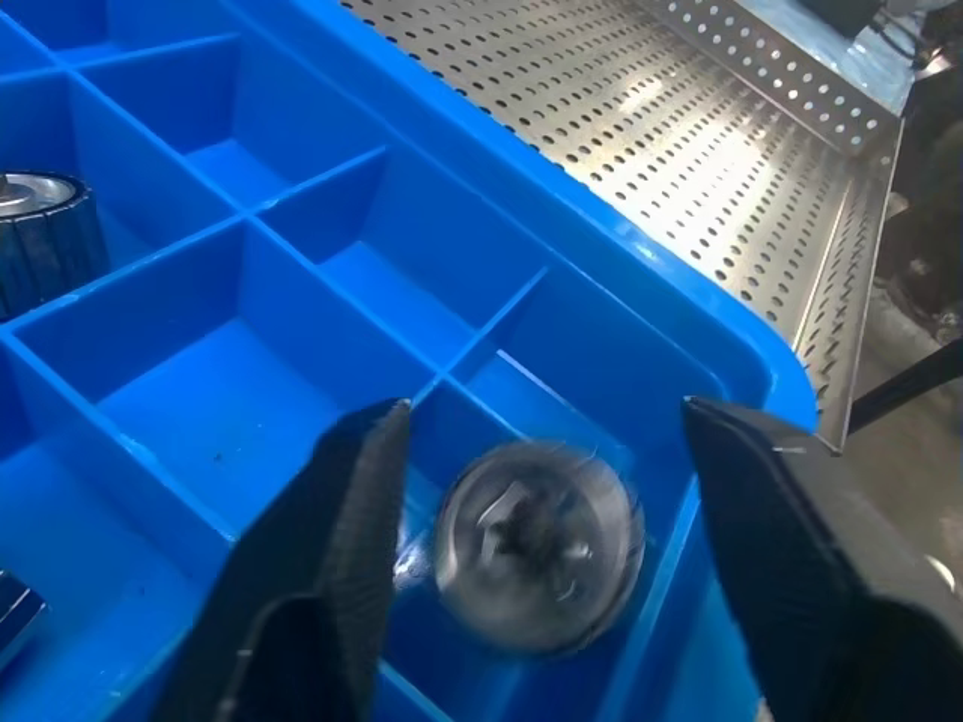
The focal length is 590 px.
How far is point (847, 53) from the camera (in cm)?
60.5
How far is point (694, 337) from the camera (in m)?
0.150
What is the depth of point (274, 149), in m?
0.188
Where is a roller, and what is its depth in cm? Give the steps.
Location: (530, 542)
Opposite edges: (489, 643), (585, 452)
Apparent size = √((585 - 489)² + (643 - 452)²) = 214 px
Real size ≈ 3.8 cm
Distance = focal length × real size / apparent size = 590 × 3.8 / 214 = 10.5 cm
